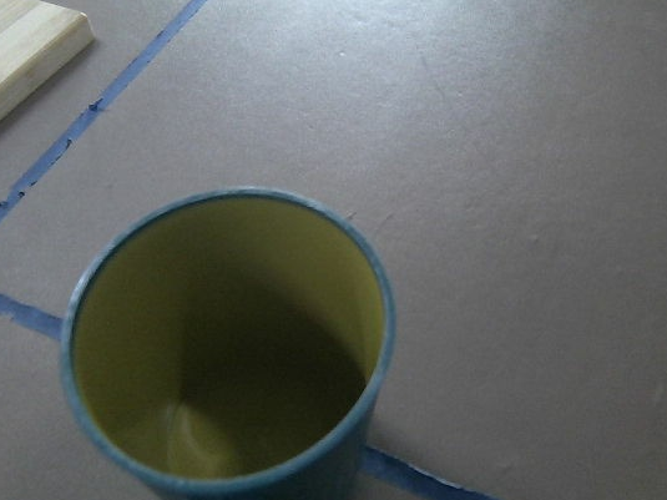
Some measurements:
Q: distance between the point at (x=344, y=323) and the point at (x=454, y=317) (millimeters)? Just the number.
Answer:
76
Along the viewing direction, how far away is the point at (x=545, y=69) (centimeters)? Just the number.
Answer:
36.2
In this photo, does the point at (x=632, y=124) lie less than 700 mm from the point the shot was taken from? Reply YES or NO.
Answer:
YES
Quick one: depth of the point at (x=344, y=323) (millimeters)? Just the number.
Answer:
198
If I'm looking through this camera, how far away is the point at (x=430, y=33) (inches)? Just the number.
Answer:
15.1
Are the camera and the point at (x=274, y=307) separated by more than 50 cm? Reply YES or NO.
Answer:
NO
